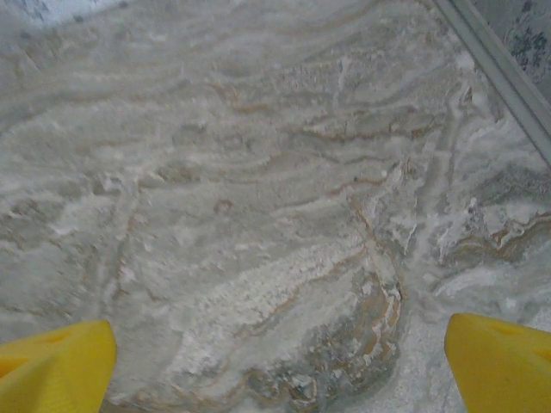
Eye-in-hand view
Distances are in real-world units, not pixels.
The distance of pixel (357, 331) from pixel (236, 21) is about 12.0 inches.
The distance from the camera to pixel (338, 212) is 9.6 inches.
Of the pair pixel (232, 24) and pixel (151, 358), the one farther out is pixel (232, 24).
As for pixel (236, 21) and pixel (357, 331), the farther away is pixel (236, 21).
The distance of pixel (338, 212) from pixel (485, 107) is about 5.6 inches.
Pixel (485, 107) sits 10.2 inches from the camera.
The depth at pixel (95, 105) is 12.4 inches.
